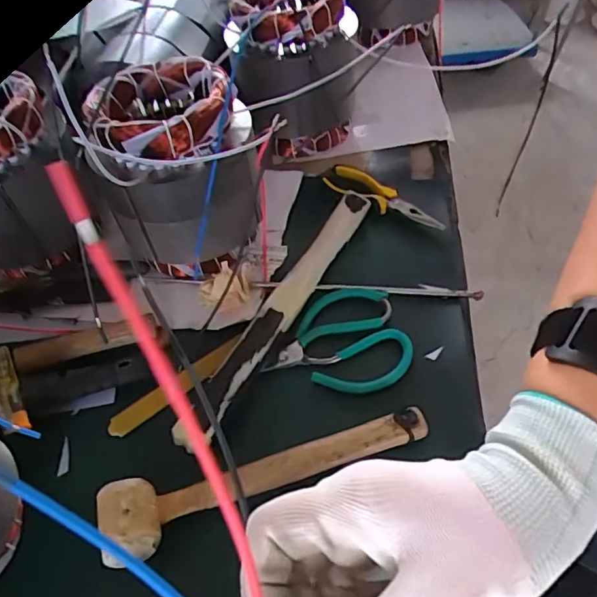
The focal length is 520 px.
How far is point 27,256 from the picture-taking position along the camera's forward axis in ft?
1.773

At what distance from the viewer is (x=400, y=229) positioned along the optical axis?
1.964 feet

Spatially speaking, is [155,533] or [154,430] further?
[154,430]

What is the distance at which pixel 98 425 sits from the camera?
0.466 m

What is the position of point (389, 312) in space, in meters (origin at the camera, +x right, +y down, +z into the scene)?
(0.090, 0.014, 0.511)

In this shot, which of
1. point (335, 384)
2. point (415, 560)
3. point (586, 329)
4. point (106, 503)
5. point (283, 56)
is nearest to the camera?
point (415, 560)

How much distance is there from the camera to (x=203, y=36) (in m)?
0.713

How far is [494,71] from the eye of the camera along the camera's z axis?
7.176 feet

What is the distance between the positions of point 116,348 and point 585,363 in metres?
0.403

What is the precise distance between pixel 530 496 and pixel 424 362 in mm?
284

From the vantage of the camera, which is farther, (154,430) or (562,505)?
(154,430)

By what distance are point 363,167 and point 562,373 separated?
1.613 ft

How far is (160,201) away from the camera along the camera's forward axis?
0.468 meters

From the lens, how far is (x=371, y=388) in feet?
1.522

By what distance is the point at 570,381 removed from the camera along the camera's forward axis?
22.2 cm

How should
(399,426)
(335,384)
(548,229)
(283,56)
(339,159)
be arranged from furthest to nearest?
(548,229), (339,159), (283,56), (335,384), (399,426)

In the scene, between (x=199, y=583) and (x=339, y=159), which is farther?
(x=339, y=159)

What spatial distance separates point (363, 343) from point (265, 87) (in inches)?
14.43

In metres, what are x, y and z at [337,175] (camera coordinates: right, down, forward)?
(0.048, -0.153, 0.643)

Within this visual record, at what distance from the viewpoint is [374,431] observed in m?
0.426

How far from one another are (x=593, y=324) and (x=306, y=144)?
0.518 meters

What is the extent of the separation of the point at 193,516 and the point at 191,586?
48mm

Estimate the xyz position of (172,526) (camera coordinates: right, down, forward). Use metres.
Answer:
(-0.095, 0.174, 0.393)
